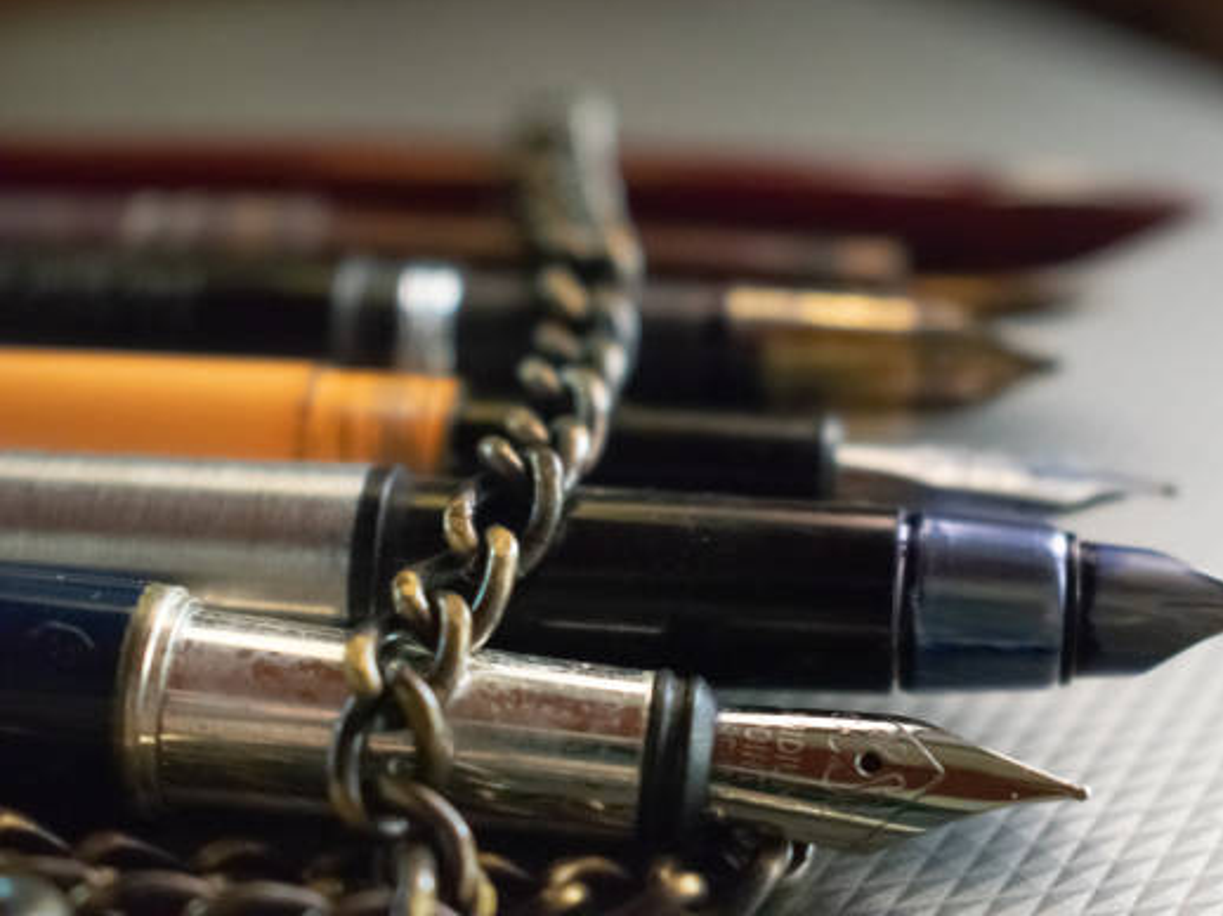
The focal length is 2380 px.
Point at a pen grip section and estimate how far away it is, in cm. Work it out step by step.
Position in the image: (709, 589)
Endpoints: (383, 565), (893, 603)
Size in pixels = √((893 − 383)² + (603 − 565)²) = 511 px
Physical size ≈ 2.9 cm
Distance = focal length × physical size ÷ size in pixels = 2380 × 2.9 ÷ 511 = 13.5 cm
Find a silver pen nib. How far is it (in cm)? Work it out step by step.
Position in the image: (862, 775)
Endpoints: (716, 766), (1084, 789)
Size in pixels = √((1084 − 716)² + (789 − 766)²) = 369 px
Physical size ≈ 2.0 cm
Distance = focal length × physical size ÷ size in pixels = 2380 × 2.0 ÷ 369 = 12.9 cm
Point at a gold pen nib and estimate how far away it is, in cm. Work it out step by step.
Position in the image: (874, 350)
Endpoints: (735, 329), (1047, 369)
Size in pixels = √((1047 − 735)² + (369 − 329)²) = 315 px
Physical size ≈ 2.3 cm
Distance = focal length × physical size ÷ size in pixels = 2380 × 2.3 ÷ 315 = 17.4 cm
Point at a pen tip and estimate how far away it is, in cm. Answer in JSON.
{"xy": [1158, 610], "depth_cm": 13.2}
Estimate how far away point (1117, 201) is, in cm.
20.6
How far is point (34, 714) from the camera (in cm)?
12.7
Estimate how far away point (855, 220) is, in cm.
20.8
